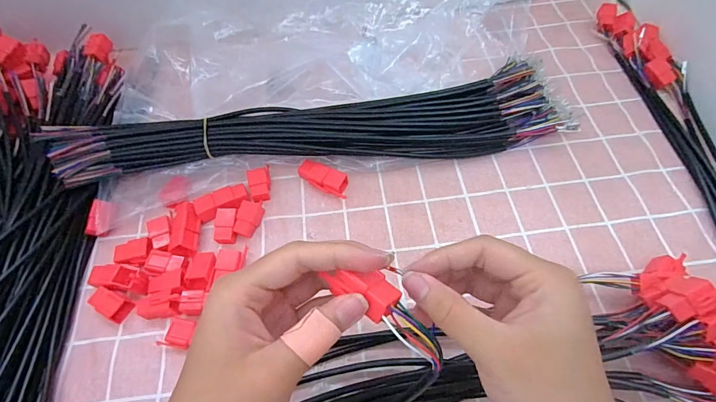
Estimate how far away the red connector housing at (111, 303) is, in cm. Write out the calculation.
Endpoints: (93, 292), (127, 315)
Actual span ≈ 3.5 cm
Span in pixels = √((127 - 93)² + (315 - 292)²) = 41 px
Focal length ≈ 390 px
Depth = focal length · actual span / span in pixels = 390 · 3.5 / 41 = 33.3 cm
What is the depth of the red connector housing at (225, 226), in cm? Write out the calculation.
Endpoints: (225, 208), (225, 244)
Actual span ≈ 3.3 cm
Span in pixels = 244 - 208 = 36 px
Depth = focal length · actual span / span in pixels = 390 · 3.3 / 36 = 35.8 cm
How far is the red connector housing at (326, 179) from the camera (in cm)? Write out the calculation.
Endpoints: (298, 167), (346, 187)
Actual span ≈ 5.2 cm
Span in pixels = √((346 - 298)² + (187 - 167)²) = 52 px
Depth = focal length · actual span / span in pixels = 390 · 5.2 / 52 = 39.0 cm
